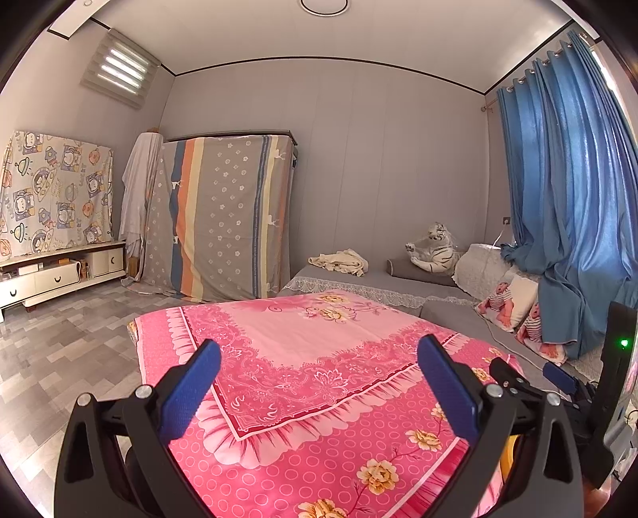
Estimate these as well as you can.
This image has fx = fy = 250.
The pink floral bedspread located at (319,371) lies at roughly 16.9 in from the camera.
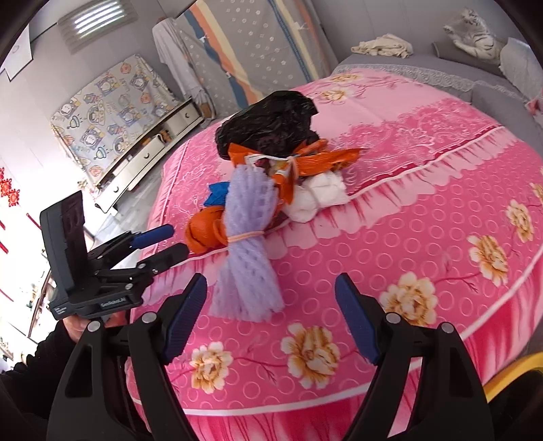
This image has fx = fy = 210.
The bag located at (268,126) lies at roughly 8.0 in from the camera.
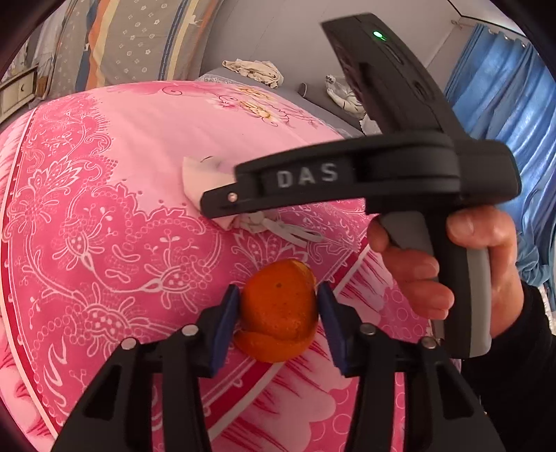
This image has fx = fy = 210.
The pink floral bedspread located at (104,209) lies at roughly 4.4 in from the camera.
